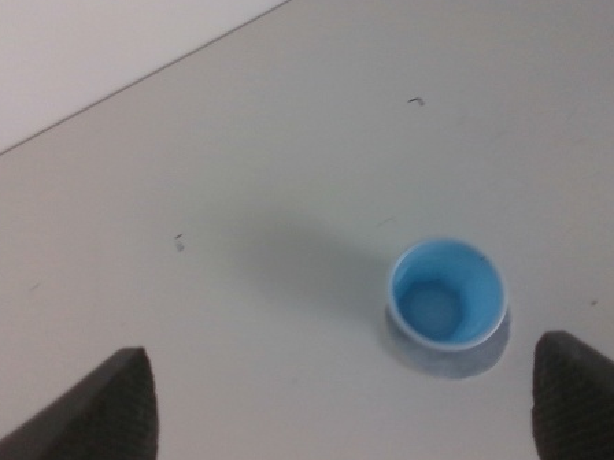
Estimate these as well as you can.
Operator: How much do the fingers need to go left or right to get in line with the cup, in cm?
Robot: 8.4 to the right
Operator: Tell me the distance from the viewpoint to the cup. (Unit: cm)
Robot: 46.4
